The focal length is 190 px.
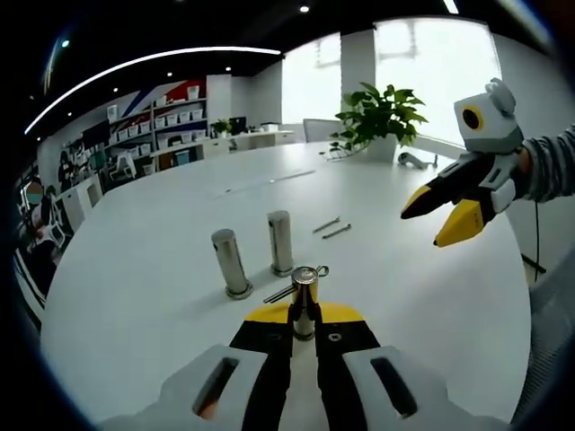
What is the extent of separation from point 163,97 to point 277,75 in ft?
9.805

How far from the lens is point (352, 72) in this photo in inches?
85.67

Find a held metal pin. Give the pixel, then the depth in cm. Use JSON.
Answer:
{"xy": [305, 291], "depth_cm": 9.2}

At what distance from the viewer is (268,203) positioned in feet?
1.136

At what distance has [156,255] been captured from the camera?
0.204m

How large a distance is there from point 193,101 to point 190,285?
5401mm

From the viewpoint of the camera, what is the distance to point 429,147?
184.1 cm

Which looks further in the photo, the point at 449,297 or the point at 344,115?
the point at 344,115

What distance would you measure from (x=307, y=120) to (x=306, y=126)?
53mm

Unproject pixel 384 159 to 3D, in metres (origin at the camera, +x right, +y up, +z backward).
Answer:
(0.368, 0.266, -0.746)

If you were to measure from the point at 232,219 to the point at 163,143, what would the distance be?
5093 mm

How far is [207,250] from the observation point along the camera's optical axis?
220 millimetres

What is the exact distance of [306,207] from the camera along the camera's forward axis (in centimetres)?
32.7

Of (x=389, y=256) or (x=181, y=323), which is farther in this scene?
(x=389, y=256)

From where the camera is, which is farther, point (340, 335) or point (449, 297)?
point (449, 297)

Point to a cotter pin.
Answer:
(324,270)

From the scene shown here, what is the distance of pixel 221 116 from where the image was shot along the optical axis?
4.441 m

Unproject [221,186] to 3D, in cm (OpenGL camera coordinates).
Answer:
(-19.5, 8.4, -44.1)

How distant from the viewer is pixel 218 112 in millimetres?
4351
